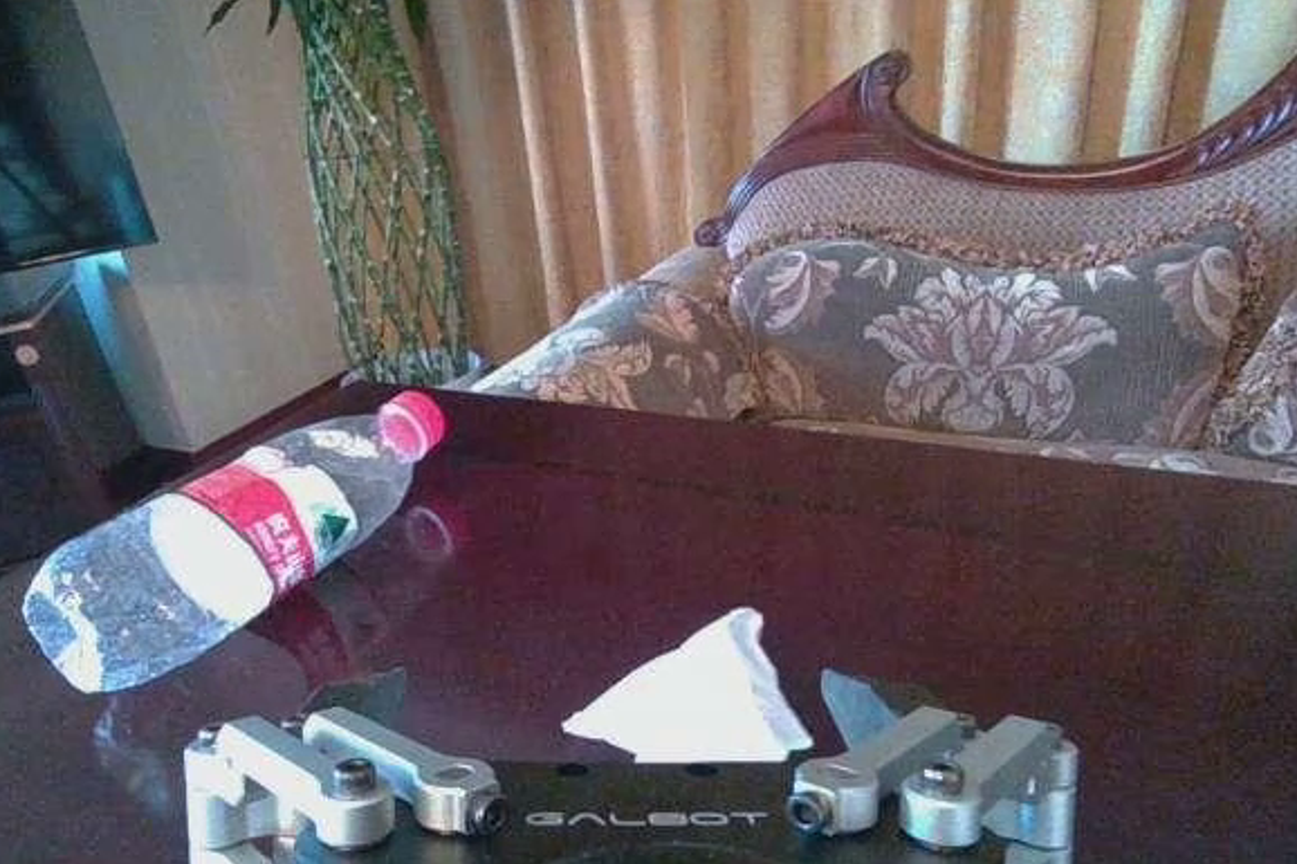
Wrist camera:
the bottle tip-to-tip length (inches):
8
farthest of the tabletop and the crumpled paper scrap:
tabletop
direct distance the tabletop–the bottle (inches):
11
